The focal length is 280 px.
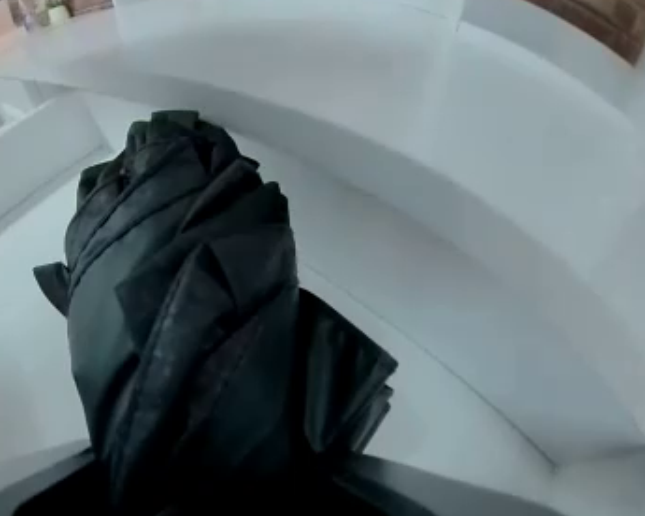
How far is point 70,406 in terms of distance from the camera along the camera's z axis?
10.8 cm

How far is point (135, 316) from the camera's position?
61 mm

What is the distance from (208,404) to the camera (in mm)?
60

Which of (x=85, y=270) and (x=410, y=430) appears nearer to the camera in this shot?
(x=85, y=270)

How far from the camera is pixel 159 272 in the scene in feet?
0.22

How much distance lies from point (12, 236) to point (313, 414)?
0.31 meters

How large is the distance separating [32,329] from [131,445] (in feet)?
0.58

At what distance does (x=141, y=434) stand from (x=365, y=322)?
15.3 cm

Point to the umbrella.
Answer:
(178, 326)

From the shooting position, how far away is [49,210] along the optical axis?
192 mm

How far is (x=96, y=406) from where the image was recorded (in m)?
0.05

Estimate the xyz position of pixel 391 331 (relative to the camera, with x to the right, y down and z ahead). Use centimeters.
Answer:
(4.6, 4.6, 18.7)

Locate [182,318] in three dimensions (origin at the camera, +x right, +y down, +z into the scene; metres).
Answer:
(-0.034, 0.015, 0.063)

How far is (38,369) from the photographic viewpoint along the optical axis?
11.3 cm

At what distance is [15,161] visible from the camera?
17.5 cm

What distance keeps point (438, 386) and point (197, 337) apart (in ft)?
0.54

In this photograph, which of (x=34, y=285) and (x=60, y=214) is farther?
(x=60, y=214)
